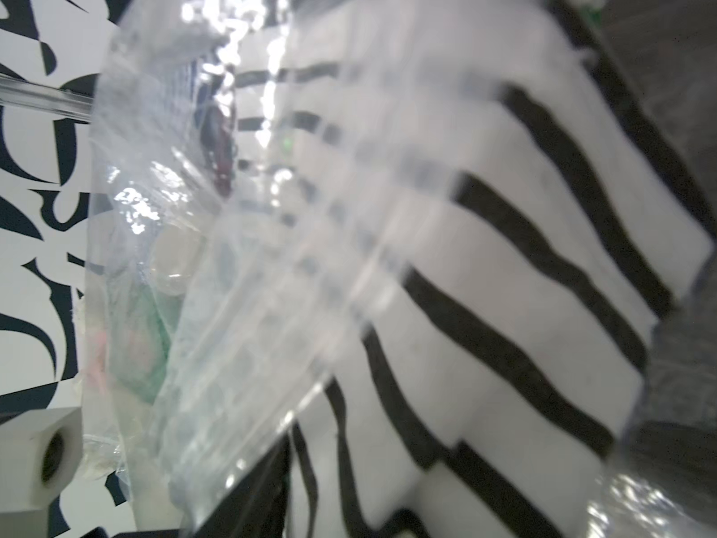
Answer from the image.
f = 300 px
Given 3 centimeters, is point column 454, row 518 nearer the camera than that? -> no
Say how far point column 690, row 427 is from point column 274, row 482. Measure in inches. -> Approximately 4.2 inches.
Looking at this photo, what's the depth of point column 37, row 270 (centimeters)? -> Somewhere near 55.6 centimeters.
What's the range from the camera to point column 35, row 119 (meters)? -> Around 0.558 meters.
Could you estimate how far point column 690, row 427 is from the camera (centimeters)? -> Approximately 7.2 centimeters.
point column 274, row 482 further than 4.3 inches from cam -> no
